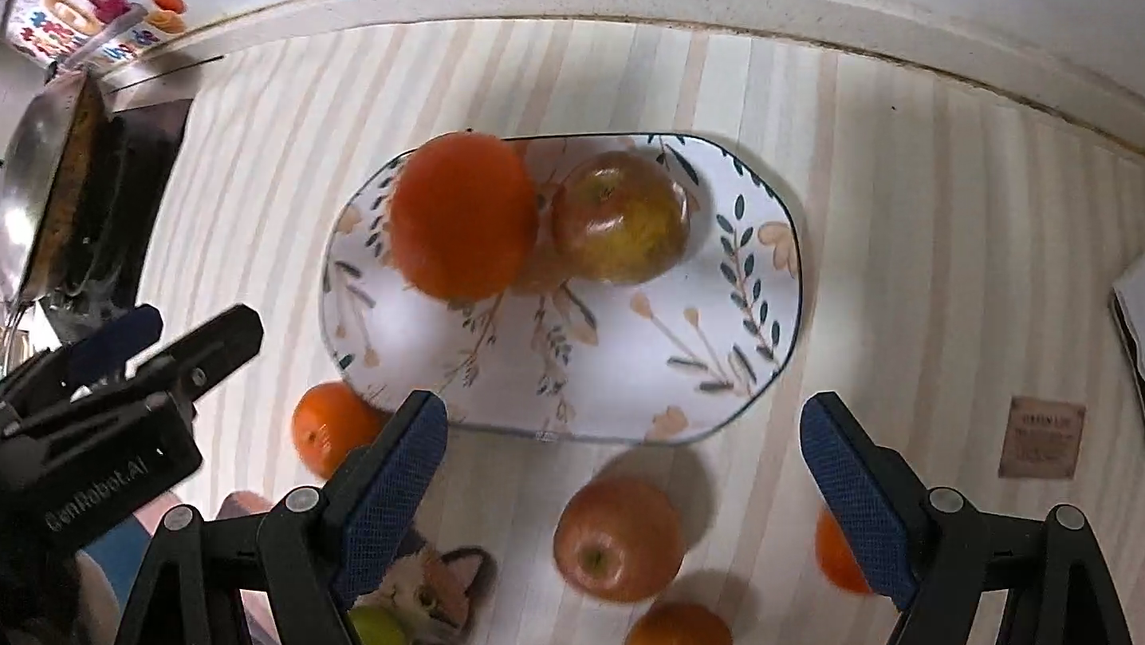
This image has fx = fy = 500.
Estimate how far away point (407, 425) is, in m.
0.093
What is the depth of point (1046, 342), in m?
0.223
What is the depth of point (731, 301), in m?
0.251
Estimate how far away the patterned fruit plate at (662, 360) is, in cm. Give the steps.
Physical span: about 15.9 cm
Edges: (561, 136), (561, 437)
Span in pixels = 437 - 136 = 301 px
Depth = focal length * physical span / span in pixels = 500 * 15.9 / 301 = 26.4 cm
